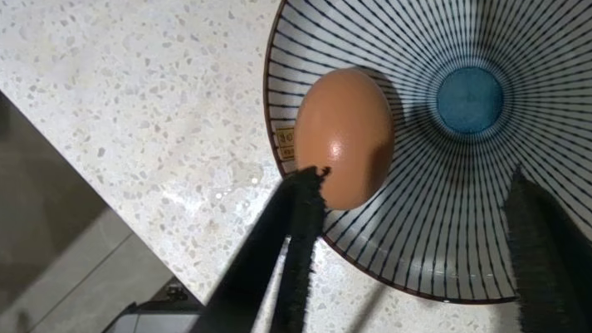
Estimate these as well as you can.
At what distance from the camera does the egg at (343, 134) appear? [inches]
8.7
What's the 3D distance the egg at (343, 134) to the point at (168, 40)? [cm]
11.0
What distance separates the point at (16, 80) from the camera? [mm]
291
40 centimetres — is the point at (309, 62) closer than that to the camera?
Yep.
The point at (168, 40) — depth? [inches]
10.9
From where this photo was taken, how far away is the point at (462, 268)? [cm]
23.4
